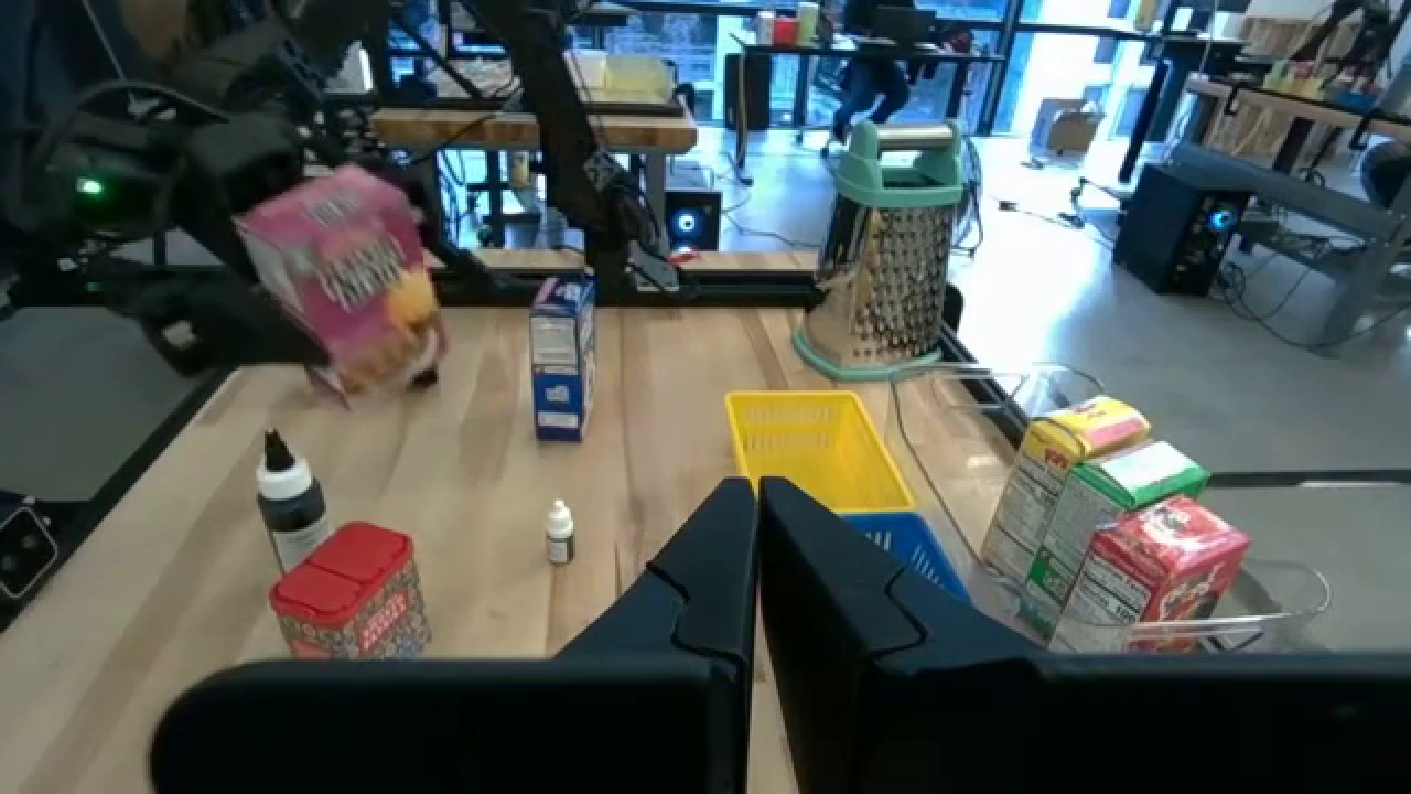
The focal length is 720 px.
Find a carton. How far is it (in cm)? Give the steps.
Position in the image: (342, 274)
Endpoints: (308, 181), (409, 382)
Size in pixels = √((409 - 308)² + (382 - 181)²) = 225 px
True size ≈ 12.4 cm
Depth = focal length × true size / size in pixels = 720 × 12.4 / 225 = 39.7 cm
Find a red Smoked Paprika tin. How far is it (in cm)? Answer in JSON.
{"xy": [349, 596], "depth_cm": 35.7}
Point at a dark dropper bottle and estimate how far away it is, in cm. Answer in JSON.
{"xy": [278, 506], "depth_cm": 41.4}
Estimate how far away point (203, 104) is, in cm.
42.3
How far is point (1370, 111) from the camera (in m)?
2.282
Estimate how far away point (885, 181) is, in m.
0.670
